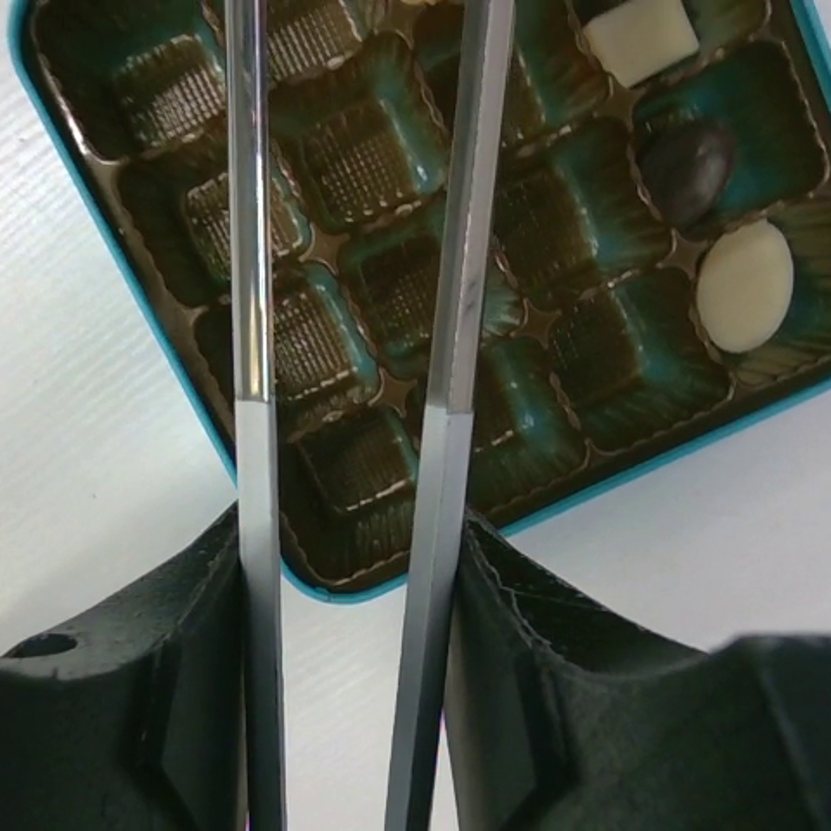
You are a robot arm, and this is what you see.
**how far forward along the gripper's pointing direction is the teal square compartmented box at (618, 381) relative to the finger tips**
Still 6.4 centimeters.

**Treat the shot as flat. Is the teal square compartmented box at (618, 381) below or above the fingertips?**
The teal square compartmented box at (618, 381) appears above the fingertips in the shot.

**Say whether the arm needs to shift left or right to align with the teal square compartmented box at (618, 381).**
Right.

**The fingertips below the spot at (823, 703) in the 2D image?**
No.

